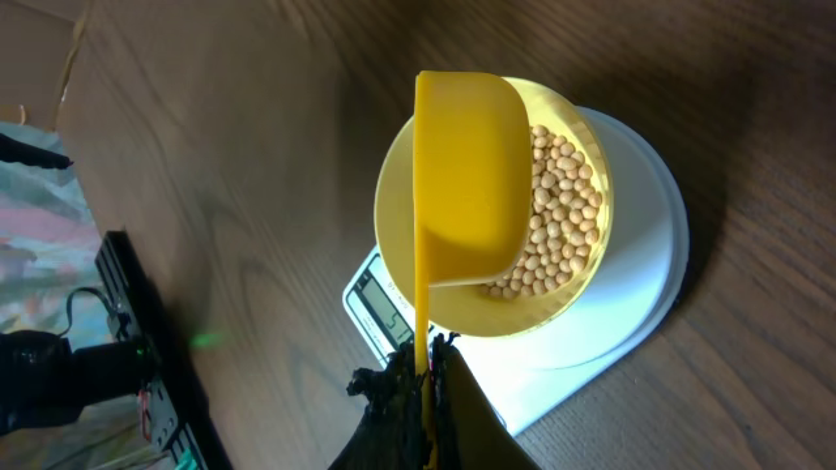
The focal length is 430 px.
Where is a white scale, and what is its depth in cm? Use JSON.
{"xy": [532, 366], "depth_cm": 22.5}
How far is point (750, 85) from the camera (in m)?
0.202
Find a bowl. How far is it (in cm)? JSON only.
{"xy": [468, 312], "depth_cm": 21.6}
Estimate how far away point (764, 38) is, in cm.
20.0
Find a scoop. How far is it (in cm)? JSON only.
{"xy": [472, 150], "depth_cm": 10.4}
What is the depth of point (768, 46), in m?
0.199
